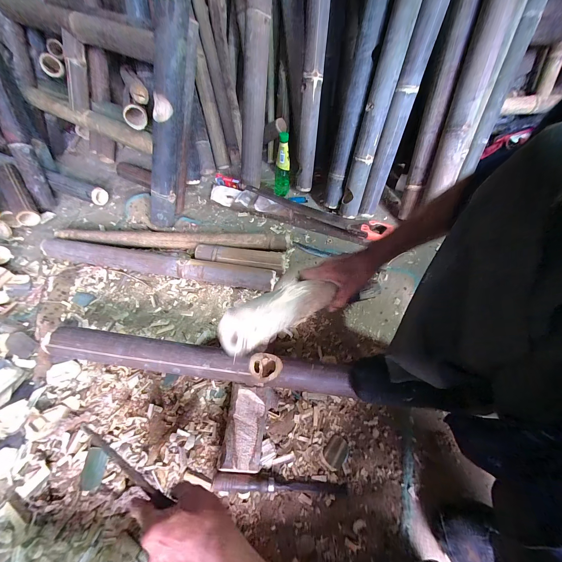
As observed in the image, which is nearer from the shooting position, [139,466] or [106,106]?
[139,466]

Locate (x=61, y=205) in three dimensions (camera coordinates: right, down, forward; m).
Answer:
(-0.751, -0.257, 0.843)

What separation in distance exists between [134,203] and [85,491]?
726mm

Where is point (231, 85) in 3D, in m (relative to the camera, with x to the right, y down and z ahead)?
(-0.200, -0.793, 0.997)

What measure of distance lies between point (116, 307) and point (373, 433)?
670 mm

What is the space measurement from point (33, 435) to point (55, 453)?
5.4 cm

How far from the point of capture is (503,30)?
1.896 ft

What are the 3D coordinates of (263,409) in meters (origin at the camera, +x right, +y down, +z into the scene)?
(-0.034, 0.250, 0.480)

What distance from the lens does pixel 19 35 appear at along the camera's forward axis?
760mm

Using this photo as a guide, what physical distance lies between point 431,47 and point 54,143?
50.13 inches

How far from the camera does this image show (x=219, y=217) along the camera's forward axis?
0.864 meters

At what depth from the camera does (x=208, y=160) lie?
3.145 feet

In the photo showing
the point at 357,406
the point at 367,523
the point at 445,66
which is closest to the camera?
the point at 367,523

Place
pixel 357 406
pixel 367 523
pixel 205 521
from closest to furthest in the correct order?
pixel 205 521
pixel 367 523
pixel 357 406

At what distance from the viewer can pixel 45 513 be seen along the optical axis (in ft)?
1.336

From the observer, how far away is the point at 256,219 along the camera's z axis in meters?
0.861

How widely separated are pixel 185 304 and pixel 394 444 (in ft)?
1.872

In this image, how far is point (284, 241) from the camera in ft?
2.433

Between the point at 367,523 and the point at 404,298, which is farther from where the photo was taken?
the point at 404,298

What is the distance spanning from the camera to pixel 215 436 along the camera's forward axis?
19.15 inches

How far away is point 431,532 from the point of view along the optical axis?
419 millimetres

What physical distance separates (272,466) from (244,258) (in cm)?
47.3

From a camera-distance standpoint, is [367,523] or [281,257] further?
[281,257]
